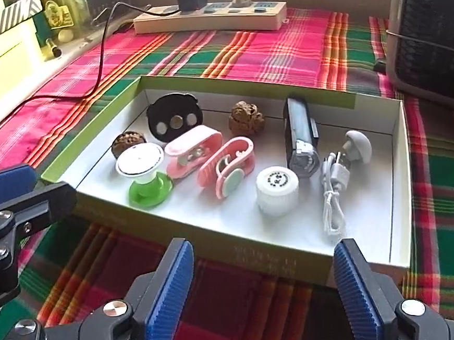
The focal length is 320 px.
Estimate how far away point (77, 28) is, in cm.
53.5
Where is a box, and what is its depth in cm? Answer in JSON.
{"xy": [371, 202], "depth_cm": 20.8}
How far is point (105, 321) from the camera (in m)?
0.070
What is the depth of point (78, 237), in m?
0.203
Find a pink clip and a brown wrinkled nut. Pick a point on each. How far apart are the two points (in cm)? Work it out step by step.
Pink clip: pixel (191, 148), depth: about 22.5 cm
Brown wrinkled nut: pixel (246, 122), depth: about 24.7 cm
Gap in the image plane: about 4.4 cm
Depth gap = 24.7 - 22.5 = 2.2 cm
Distance = sqrt(gap in the image plane^2 + depth gap^2) = sqrt(4.4^2 + 2.2^2) = 4.9 cm
